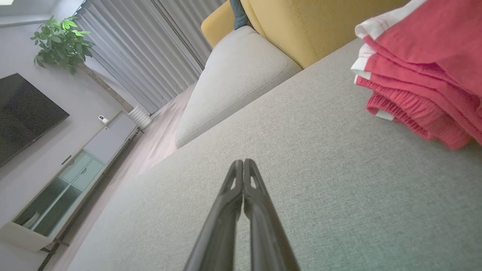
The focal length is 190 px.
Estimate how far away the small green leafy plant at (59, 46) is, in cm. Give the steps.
Physical size: about 75.3 cm
Endpoints: (40, 66), (77, 29)
Size in the image = sqrt((77 - 40)^2 + (66 - 29)^2) = 52 px
Distance from the camera = focal length * physical size / size in the image = 190 * 75.3 / 52 = 275.1 cm
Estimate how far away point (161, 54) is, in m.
3.45
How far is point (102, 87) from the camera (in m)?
3.16
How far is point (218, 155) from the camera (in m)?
0.35
